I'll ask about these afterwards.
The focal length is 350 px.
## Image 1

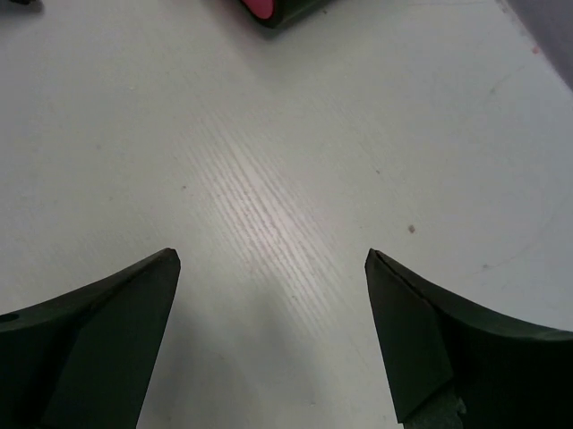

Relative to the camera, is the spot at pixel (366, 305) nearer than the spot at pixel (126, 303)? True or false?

false

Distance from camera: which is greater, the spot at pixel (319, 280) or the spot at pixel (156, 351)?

the spot at pixel (319, 280)

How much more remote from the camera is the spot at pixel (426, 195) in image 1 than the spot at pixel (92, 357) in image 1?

216 mm

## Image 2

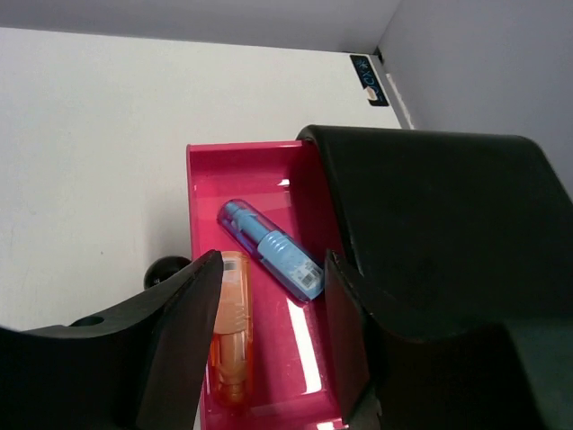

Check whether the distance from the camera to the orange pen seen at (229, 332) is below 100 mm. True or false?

false

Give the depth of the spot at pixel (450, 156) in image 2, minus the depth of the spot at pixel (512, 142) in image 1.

-78 mm

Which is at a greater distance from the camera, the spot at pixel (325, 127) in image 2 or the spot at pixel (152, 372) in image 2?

the spot at pixel (325, 127) in image 2

